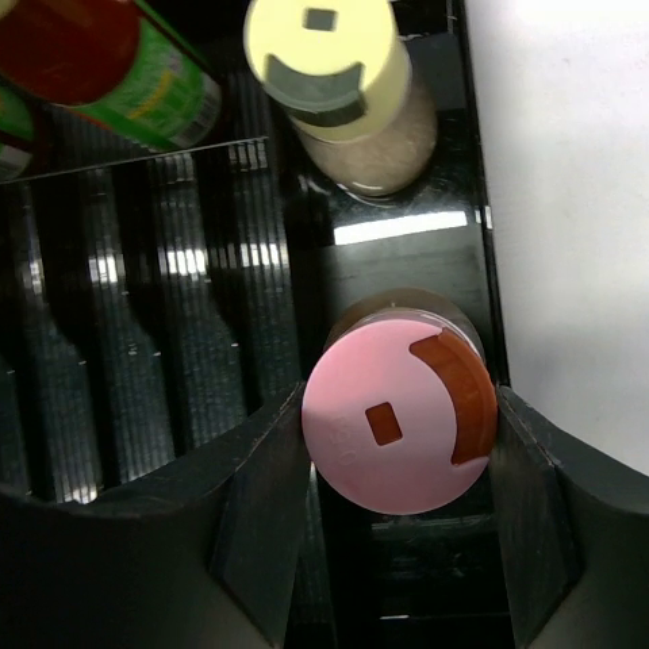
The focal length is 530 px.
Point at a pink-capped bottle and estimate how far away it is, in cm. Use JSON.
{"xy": [377, 406], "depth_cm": 12.3}
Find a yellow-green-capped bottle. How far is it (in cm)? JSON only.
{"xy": [330, 68], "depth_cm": 16.2}
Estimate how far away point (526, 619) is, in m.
0.10
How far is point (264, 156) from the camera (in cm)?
24.9
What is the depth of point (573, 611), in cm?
7.3
